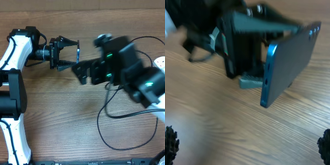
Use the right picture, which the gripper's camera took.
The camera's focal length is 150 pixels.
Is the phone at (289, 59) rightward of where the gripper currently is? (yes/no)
Yes.
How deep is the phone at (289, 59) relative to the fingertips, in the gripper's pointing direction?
Around 88mm to go.
